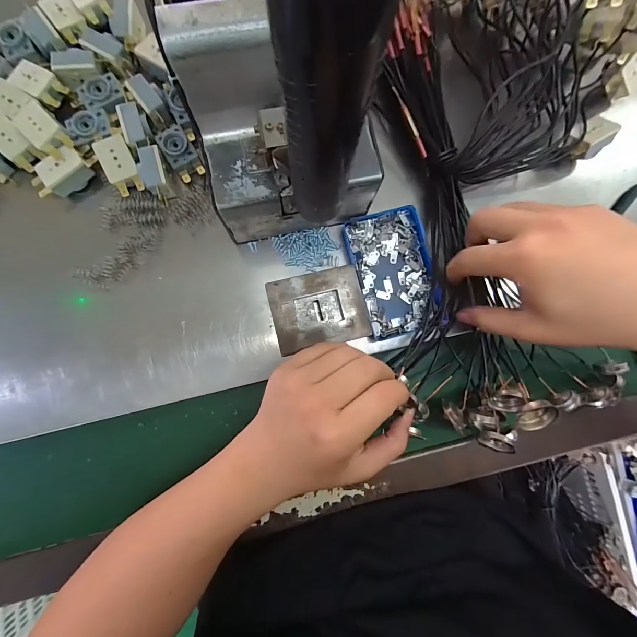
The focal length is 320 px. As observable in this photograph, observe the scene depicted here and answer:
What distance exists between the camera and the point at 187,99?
0.646 feet

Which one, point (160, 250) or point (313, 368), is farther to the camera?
point (160, 250)

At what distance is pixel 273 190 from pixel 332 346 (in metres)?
0.117

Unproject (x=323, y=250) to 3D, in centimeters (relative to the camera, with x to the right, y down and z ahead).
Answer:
(0.5, -6.4, 30.2)

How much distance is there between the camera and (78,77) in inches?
11.68

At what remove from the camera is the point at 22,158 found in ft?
0.938

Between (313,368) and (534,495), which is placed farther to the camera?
(534,495)

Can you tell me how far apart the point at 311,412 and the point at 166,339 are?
0.166 metres

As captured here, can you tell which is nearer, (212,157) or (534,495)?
(212,157)

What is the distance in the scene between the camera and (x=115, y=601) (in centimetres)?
22.3

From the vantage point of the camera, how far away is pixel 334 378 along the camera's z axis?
0.207 m

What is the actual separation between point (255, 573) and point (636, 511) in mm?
1004

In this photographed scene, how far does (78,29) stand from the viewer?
0.295m

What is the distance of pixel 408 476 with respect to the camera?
31.2cm

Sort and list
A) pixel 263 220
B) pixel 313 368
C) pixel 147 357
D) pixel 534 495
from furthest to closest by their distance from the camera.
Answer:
1. pixel 534 495
2. pixel 147 357
3. pixel 263 220
4. pixel 313 368

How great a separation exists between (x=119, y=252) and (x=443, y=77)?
0.389 meters

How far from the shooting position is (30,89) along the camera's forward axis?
28.5cm

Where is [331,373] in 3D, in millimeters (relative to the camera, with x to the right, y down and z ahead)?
(8, 36, 211)

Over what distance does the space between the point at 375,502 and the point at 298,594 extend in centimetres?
9.6

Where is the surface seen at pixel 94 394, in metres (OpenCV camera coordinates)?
(-0.193, 0.065, 0.277)

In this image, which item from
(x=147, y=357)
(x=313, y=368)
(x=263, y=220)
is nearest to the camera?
(x=313, y=368)

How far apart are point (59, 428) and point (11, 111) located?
0.914 ft

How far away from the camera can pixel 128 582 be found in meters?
0.225
